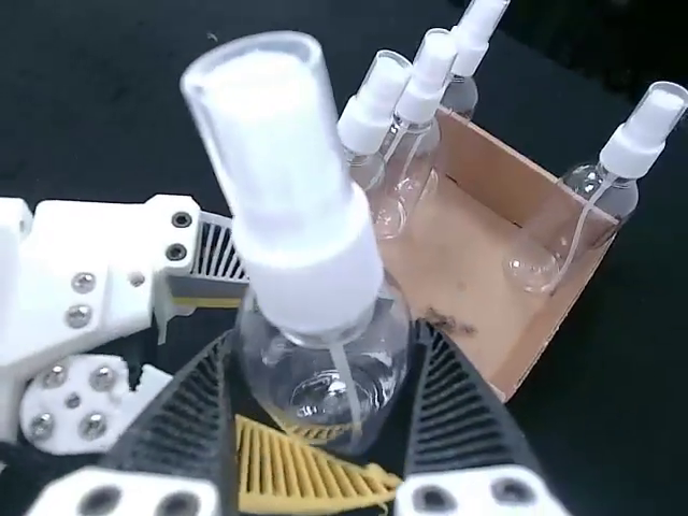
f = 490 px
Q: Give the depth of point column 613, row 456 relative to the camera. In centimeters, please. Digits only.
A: 27.3
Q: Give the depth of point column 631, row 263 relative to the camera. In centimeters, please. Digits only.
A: 33.5
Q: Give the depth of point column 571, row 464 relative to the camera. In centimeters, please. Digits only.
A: 26.9
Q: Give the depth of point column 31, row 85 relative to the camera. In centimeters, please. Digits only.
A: 36.0
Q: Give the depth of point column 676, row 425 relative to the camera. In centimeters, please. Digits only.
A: 28.5
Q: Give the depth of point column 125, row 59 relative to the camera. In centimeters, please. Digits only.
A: 38.0
